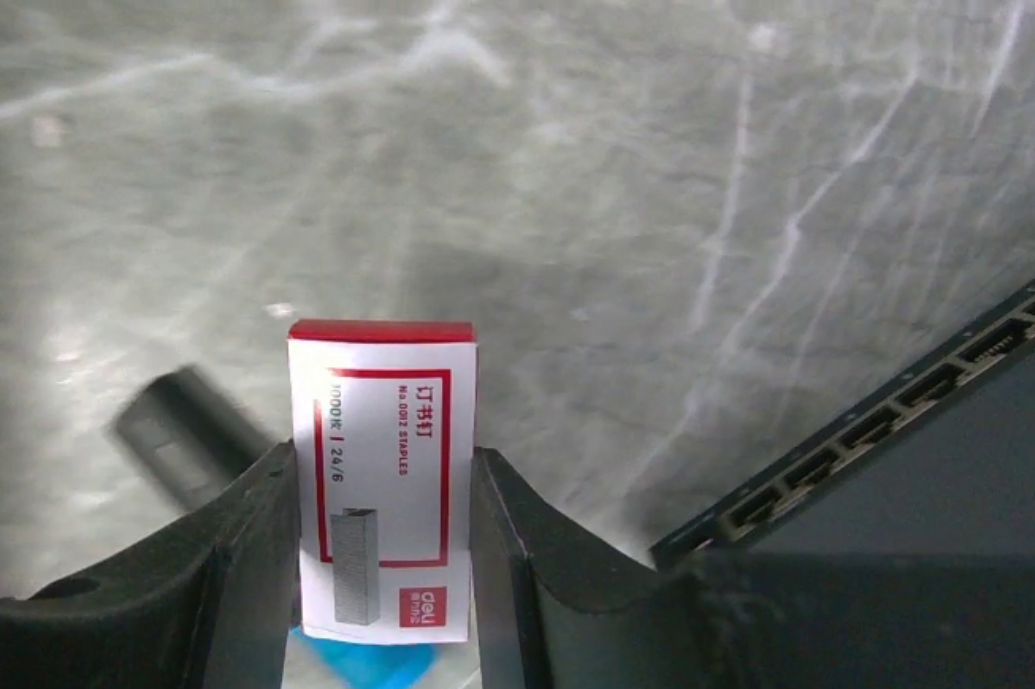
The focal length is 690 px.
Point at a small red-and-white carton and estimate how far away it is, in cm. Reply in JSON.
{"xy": [382, 373], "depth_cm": 13.1}
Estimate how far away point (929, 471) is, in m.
0.137
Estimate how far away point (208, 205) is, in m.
0.176
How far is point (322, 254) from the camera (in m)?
0.174
